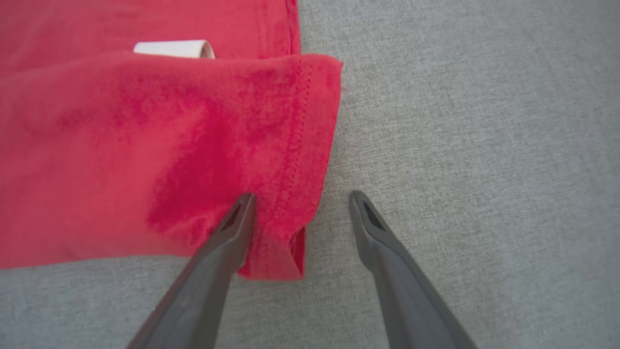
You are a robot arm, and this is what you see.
Question: What's the distance to pixel (273, 188) from the camera position? [cm] Just the number.
Answer: 10.0

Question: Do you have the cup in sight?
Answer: no

